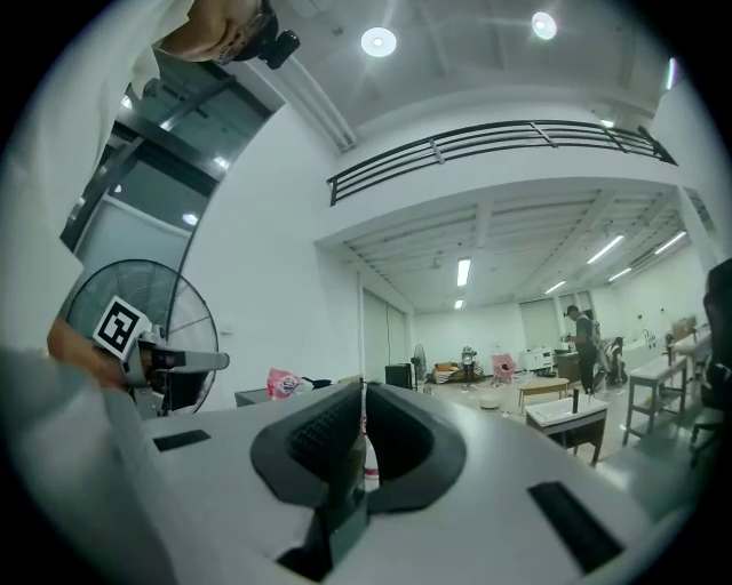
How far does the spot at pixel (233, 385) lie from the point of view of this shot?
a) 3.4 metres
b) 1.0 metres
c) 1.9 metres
b
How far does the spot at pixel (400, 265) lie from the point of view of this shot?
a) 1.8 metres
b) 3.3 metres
b
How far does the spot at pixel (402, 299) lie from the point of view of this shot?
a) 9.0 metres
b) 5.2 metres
b
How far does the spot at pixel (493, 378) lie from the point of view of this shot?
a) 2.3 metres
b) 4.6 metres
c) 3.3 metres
b
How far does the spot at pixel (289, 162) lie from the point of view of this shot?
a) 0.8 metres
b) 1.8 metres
b
